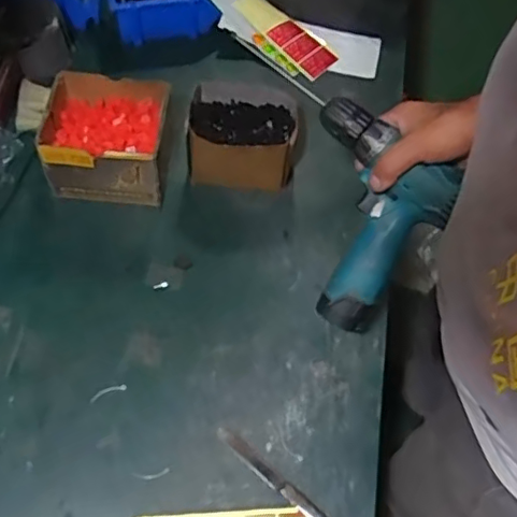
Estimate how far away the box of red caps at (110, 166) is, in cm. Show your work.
Endpoints: (36, 138), (162, 138)
Actual size ≈ 16.9 cm
Apparent size = 162 − 36 = 126 px
Focal length ≈ 610 px
Depth = focal length × actual size ÷ apparent size = 610 × 16.9 ÷ 126 = 81.8 cm
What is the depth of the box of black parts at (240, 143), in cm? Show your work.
Endpoints: (186, 136), (298, 136)
Actual size ≈ 15.5 cm
Apparent size = 298 − 186 = 112 px
Depth = focal length × actual size ÷ apparent size = 610 × 15.5 ÷ 112 = 84.4 cm
